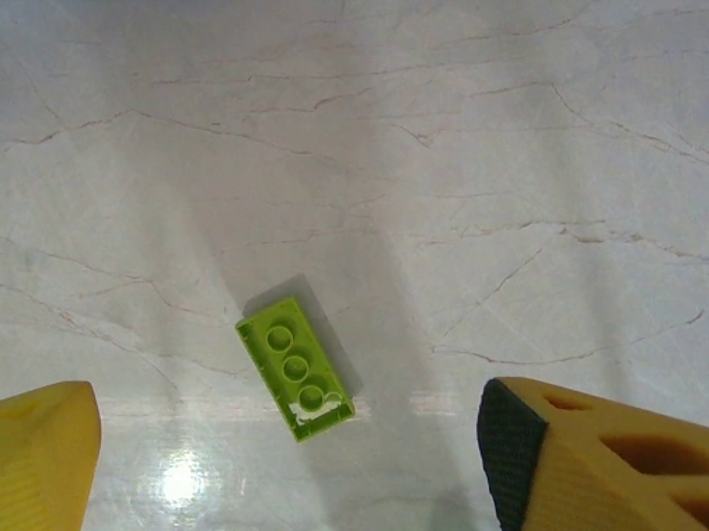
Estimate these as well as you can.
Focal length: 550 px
Query: how far do the fingers have to go forward to get to the green lego at <294, 364>
A. 24 centimeters
B. 14 centimeters
C. 42 centimeters
D. 75 centimeters
Result: B.
